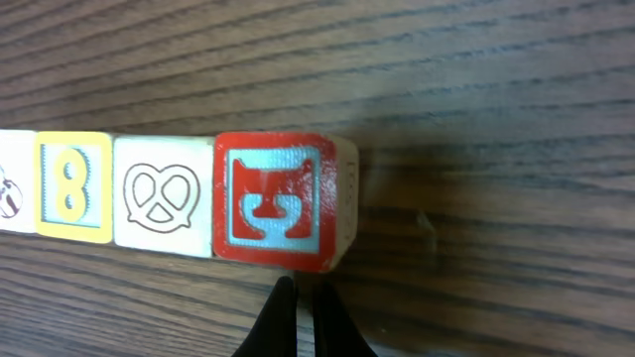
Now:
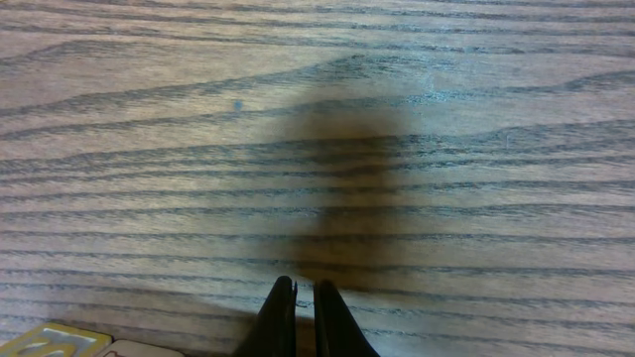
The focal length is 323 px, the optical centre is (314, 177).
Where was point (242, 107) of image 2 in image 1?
out of view
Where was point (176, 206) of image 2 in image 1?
out of view
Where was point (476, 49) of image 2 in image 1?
out of view
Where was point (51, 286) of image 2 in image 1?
[64, 99]
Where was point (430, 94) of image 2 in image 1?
out of view
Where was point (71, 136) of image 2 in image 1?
out of view
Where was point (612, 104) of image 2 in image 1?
out of view
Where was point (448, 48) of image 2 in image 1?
out of view
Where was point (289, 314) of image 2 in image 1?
on the gripper
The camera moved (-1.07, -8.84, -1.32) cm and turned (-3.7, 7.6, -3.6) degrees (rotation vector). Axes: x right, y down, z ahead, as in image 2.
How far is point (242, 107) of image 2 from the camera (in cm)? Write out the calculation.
Match in image 1: out of view, so can't triangulate
Depth ≈ 10.7 cm
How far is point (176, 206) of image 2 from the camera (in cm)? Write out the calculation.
Match in image 1: out of view, so can't triangulate
Depth ≈ 11.3 cm
